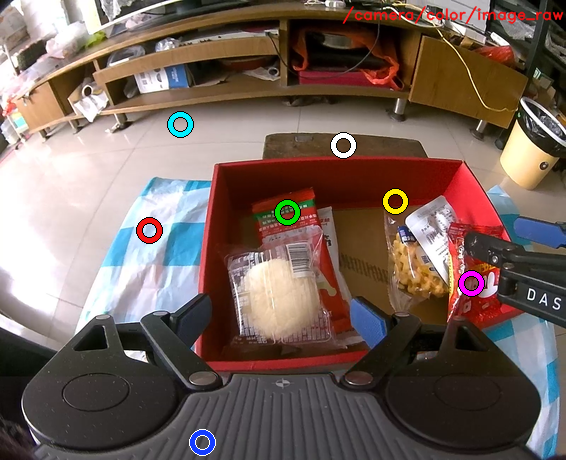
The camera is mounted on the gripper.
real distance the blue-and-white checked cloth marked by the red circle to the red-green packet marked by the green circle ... 17 cm
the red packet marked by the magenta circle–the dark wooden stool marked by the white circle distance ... 28 cm
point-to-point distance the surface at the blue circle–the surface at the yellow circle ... 30 cm
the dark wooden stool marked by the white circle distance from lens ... 39 cm
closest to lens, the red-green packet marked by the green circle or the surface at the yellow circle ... the red-green packet marked by the green circle
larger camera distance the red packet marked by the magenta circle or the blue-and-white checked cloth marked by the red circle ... the blue-and-white checked cloth
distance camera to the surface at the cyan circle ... 86 cm
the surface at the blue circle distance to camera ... 4 cm
